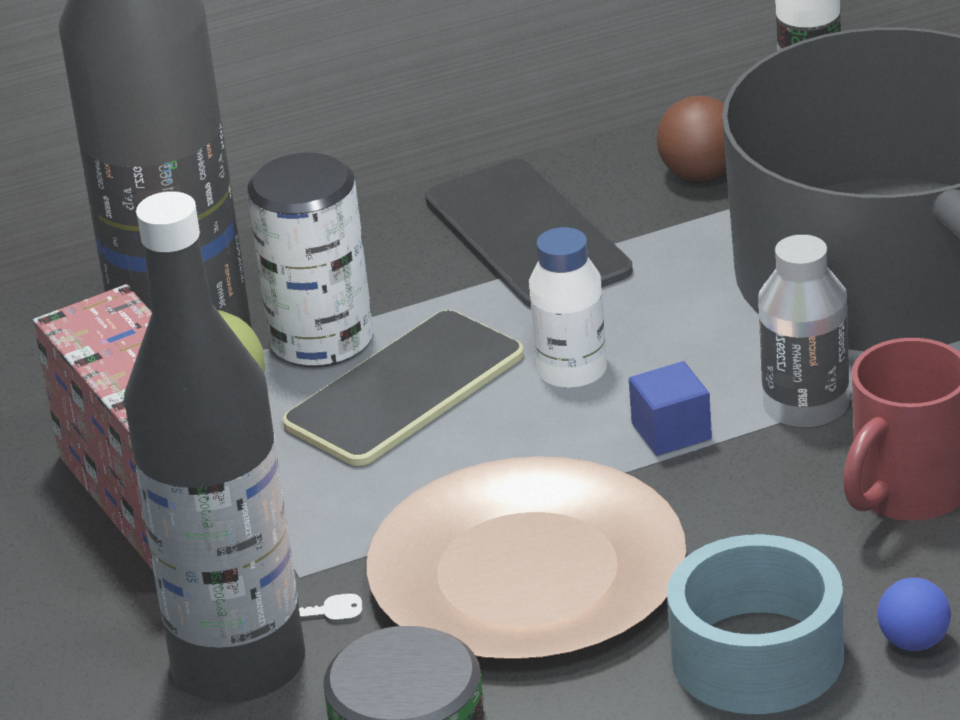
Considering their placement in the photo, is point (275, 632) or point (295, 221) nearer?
point (275, 632)

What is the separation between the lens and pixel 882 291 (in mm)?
2095

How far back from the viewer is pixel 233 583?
1859 millimetres

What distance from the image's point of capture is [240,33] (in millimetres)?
2525

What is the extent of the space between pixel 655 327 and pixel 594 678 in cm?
33.3

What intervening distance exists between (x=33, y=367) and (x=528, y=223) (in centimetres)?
33.5

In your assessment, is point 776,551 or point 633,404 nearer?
point 776,551

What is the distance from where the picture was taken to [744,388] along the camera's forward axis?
6.903 feet

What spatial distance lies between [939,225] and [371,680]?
46.8 cm

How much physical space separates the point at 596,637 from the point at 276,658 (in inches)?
6.94

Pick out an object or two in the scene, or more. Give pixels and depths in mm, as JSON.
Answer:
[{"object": "phone", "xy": [514, 221], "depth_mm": 2261}, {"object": "bottle", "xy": [804, 336], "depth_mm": 2029}]

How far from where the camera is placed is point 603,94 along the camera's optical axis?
266.9cm

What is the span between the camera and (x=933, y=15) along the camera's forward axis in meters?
2.74

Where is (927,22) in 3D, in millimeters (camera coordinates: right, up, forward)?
(355, 268, 2745)

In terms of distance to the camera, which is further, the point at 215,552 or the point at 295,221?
the point at 295,221

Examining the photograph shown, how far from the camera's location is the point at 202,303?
178.6 centimetres

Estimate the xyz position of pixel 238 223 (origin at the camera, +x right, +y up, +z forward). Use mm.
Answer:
(-182, 103, 2612)

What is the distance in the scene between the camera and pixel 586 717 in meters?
1.87
